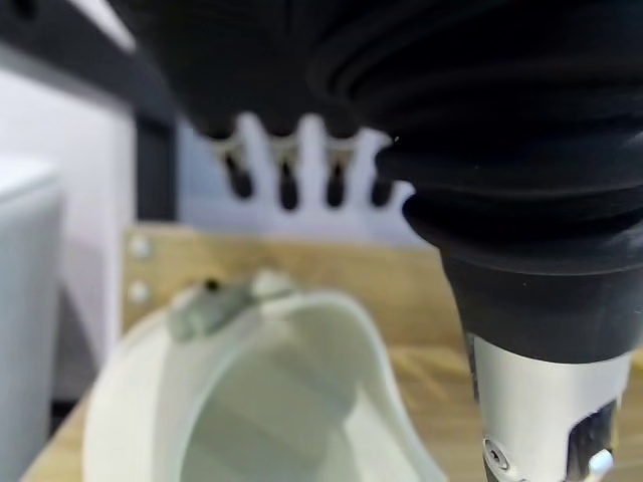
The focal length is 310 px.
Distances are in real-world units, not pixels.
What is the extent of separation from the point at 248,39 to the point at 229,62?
0.037 feet

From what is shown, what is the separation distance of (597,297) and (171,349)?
156 mm

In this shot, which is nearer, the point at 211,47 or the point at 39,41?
the point at 211,47

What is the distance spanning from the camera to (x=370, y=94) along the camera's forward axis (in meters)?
0.067

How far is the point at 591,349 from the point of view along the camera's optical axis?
71mm

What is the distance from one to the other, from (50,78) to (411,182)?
215 millimetres

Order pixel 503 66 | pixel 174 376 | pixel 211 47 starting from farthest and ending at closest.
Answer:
1. pixel 174 376
2. pixel 211 47
3. pixel 503 66

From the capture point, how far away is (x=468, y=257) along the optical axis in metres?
0.066

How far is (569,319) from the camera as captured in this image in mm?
69

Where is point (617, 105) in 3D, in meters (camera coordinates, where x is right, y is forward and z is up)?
(0.044, 0.048, 0.024)

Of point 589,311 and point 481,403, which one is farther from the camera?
point 481,403

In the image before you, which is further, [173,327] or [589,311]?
[173,327]

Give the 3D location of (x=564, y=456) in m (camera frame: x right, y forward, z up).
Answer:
(0.062, 0.082, -0.052)

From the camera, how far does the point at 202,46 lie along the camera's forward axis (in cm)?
7.5

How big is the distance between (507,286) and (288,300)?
11.1cm

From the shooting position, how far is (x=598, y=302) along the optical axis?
0.067m

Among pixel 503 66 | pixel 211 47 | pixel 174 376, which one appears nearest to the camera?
pixel 503 66

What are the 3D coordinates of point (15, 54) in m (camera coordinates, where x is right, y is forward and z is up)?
(-0.144, 0.141, 0.094)

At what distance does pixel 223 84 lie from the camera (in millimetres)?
88

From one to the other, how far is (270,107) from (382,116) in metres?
0.045

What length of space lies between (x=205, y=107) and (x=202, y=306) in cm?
9.3

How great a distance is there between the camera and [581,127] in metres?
0.050

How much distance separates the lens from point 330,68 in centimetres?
6.6
